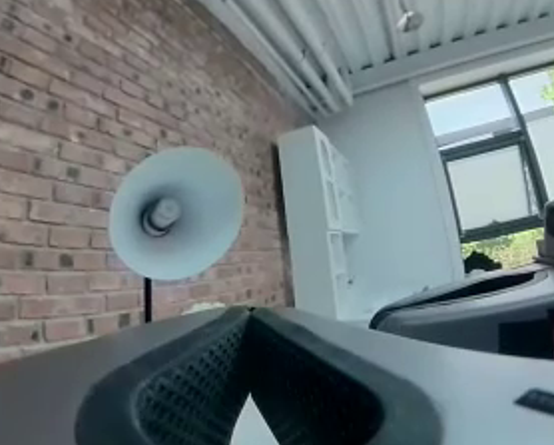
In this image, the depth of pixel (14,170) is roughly 1.8 feet.
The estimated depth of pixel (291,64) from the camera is 7.1 feet.
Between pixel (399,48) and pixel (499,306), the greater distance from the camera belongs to pixel (399,48).
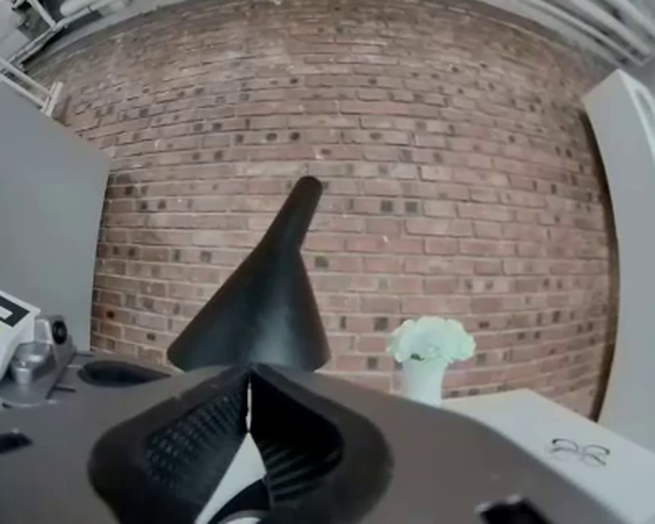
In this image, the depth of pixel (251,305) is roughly 0.7 feet.
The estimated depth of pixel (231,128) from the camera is 2.4 feet.
